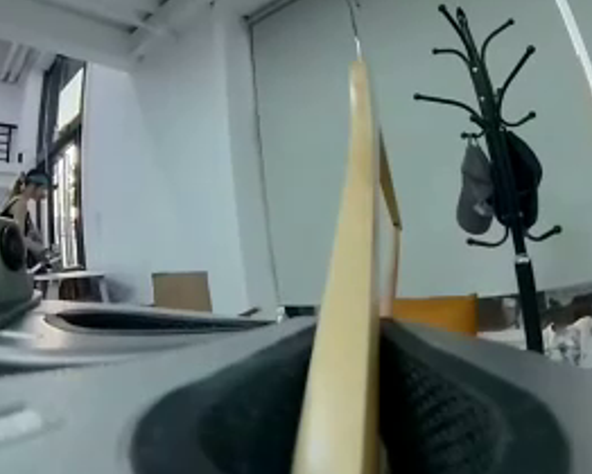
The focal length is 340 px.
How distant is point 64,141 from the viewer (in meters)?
3.812

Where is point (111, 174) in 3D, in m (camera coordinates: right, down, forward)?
(-1.635, -0.480, 2.891)

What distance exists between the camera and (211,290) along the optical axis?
2.077m

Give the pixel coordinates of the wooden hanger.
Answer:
(358, 206)

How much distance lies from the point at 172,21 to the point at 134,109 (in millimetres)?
826

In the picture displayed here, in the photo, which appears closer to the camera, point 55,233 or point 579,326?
point 579,326

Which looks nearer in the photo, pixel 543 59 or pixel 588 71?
pixel 588 71

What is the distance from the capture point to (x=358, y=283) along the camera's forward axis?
104mm

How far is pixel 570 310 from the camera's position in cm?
135.6

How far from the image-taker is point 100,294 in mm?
3145

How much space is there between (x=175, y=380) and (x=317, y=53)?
191.2 centimetres

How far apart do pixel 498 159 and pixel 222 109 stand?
1.554m

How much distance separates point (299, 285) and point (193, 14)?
6.268 ft

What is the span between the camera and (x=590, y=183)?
979mm

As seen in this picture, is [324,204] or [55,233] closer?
[324,204]

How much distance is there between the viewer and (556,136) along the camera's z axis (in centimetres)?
102.9

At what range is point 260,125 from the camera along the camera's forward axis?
1981 mm

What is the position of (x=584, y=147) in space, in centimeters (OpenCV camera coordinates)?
(107.2, -28.2, 97.2)
